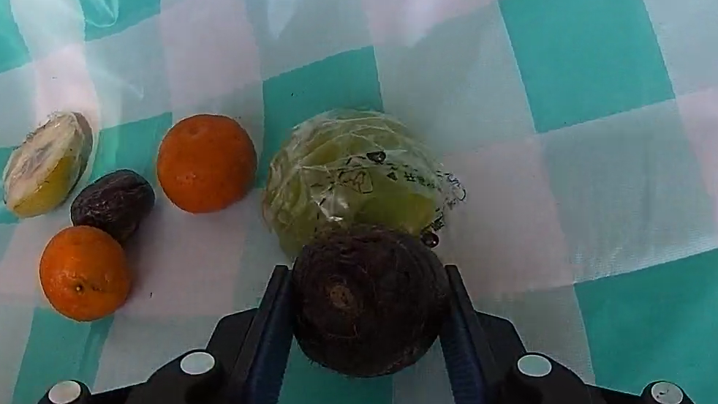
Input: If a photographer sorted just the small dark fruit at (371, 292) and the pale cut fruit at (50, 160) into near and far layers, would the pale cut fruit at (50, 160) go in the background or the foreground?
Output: the background
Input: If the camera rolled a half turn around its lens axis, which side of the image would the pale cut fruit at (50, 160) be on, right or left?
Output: right
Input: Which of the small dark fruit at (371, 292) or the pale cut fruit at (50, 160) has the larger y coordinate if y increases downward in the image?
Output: the small dark fruit
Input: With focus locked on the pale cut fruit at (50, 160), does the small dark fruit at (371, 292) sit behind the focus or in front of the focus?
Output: in front of the focus
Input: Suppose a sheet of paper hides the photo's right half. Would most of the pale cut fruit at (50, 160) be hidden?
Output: no
